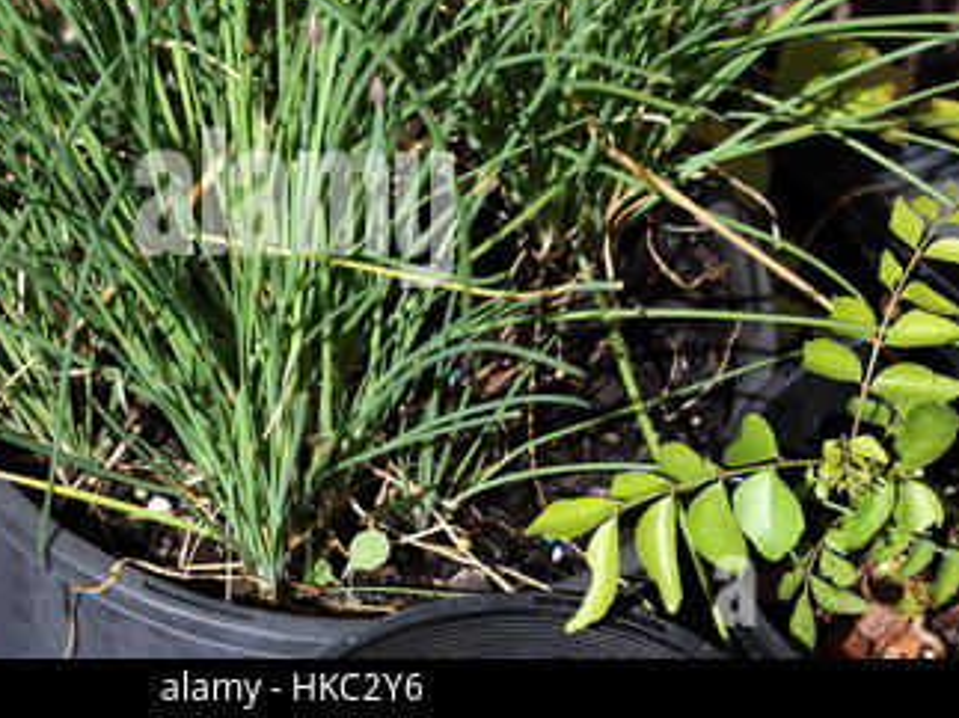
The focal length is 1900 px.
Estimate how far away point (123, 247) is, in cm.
67.5
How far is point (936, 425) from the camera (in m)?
0.622
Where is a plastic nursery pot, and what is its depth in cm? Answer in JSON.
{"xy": [114, 594], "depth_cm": 67.6}
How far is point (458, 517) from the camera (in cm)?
75.2
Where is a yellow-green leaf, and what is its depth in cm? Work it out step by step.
Location: (598, 577)
Opposite edges: (583, 627), (613, 517)
Apparent size = √((613 - 583)² + (627 - 517)²) = 114 px
Physical size ≈ 3.7 cm
Distance = focal length × physical size / apparent size = 1900 × 3.7 / 114 = 61.7 cm
